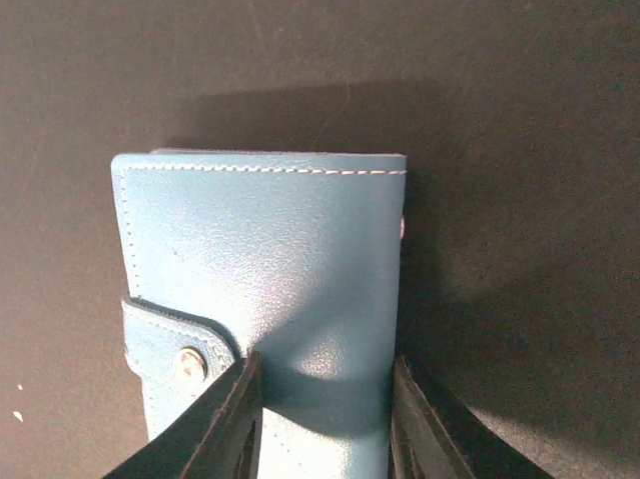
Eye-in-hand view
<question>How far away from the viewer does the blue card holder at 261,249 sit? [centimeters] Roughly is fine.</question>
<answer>8 centimeters</answer>
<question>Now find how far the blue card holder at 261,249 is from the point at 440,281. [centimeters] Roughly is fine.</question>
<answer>4 centimeters</answer>
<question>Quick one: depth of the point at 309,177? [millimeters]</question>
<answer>75 millimeters</answer>
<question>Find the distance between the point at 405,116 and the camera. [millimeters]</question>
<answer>88 millimeters</answer>
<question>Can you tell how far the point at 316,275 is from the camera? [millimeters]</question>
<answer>79 millimeters</answer>
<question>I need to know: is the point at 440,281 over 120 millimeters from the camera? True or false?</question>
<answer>false</answer>
